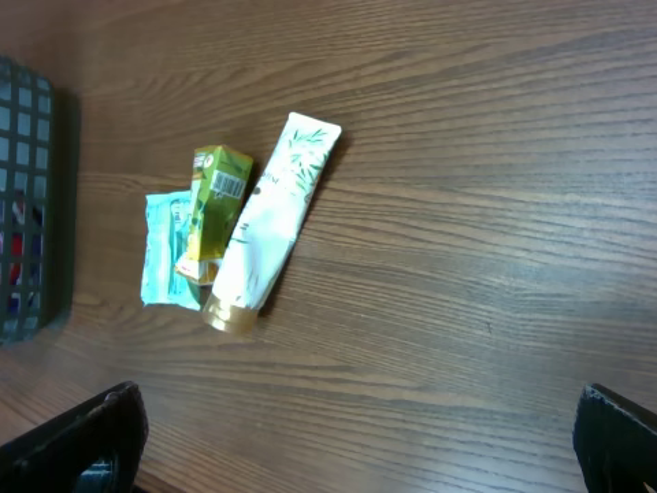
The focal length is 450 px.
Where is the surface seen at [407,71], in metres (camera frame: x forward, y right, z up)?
(0.387, 0.070, 0.154)

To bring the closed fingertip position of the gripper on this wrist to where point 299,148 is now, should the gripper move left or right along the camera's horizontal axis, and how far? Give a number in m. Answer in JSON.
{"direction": "left", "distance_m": 0.032}

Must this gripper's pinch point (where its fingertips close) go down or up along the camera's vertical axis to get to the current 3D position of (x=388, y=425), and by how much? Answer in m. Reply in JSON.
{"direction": "down", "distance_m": 0.118}

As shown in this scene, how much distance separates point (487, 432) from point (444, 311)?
97 millimetres

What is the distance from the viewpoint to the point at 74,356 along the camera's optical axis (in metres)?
0.613

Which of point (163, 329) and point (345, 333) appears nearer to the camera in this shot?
point (345, 333)

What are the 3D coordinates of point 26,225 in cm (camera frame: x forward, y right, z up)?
(58.6, -38.3, 2.7)

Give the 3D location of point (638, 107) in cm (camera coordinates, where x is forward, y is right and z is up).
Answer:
(29.4, 21.7, 9.7)

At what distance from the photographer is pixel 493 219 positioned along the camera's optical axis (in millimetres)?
342

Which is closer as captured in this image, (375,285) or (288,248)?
(375,285)

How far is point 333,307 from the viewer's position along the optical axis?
0.411 m

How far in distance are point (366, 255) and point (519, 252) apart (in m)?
0.131

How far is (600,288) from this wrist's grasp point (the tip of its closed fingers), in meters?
0.278

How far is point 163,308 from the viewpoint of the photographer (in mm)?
529

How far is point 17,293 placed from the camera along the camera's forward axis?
591mm

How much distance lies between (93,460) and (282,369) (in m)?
0.365

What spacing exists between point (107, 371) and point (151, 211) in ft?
0.730

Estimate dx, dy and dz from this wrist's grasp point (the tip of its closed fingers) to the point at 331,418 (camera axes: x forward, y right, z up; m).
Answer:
(0.310, -0.002, -0.122)

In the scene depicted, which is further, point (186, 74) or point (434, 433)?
point (186, 74)

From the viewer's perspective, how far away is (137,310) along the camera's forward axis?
55.2cm

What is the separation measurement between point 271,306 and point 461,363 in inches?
7.64

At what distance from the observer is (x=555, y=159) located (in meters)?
0.320

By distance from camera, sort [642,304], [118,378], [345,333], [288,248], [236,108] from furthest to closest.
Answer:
[118,378] → [236,108] → [288,248] → [345,333] → [642,304]

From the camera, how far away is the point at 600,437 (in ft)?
0.268

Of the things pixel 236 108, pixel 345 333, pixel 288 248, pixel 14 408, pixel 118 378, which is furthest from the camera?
pixel 14 408

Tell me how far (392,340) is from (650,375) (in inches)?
7.41

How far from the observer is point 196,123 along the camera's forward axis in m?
0.520
